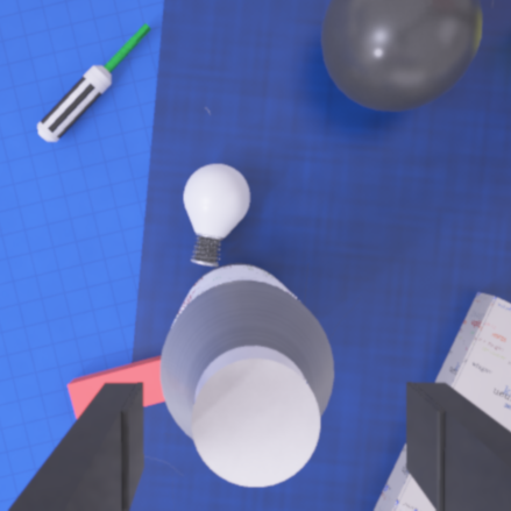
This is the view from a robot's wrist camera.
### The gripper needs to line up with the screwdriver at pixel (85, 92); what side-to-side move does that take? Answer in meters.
0.080 to the left

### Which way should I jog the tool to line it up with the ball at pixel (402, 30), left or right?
right

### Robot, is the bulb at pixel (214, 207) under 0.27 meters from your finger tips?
Yes

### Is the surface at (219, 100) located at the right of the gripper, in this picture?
No

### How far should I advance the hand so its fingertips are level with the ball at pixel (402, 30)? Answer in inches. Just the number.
3.2

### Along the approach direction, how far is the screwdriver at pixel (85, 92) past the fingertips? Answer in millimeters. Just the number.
132

